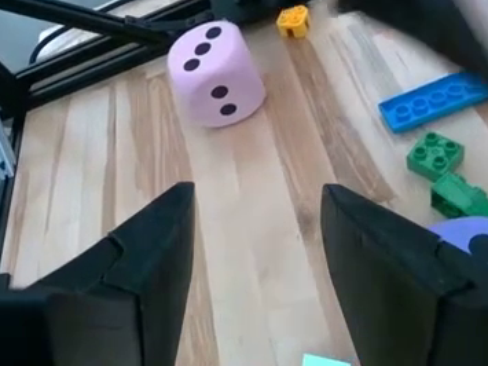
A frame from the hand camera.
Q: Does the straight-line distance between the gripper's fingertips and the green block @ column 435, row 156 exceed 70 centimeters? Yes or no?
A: No.
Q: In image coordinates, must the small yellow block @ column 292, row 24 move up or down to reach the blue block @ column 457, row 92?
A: Down.
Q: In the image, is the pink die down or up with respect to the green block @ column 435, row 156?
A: Up.
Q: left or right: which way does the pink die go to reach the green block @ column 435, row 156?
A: Right.
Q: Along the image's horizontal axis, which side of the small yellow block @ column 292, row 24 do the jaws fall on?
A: Left.
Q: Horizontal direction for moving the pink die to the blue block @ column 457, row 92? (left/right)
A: Right.
